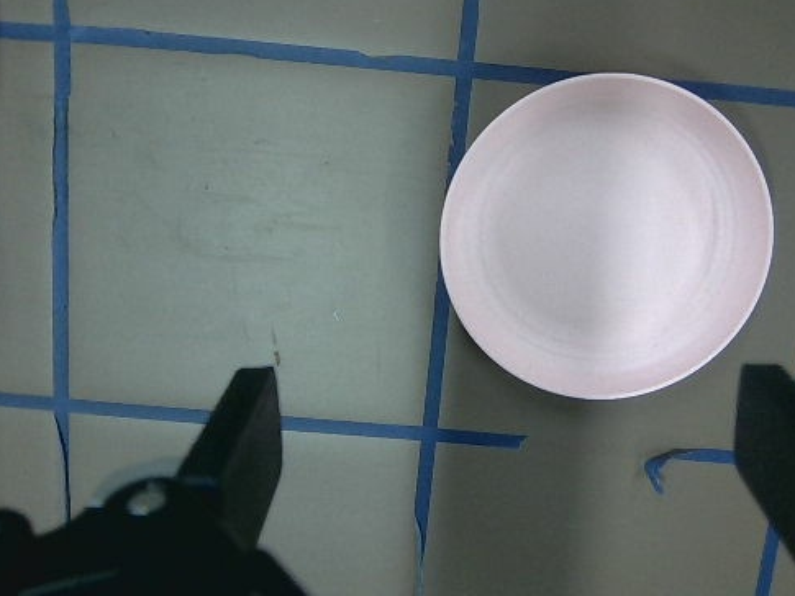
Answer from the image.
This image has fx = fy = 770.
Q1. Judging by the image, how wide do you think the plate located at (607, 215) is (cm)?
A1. about 19.7 centimeters

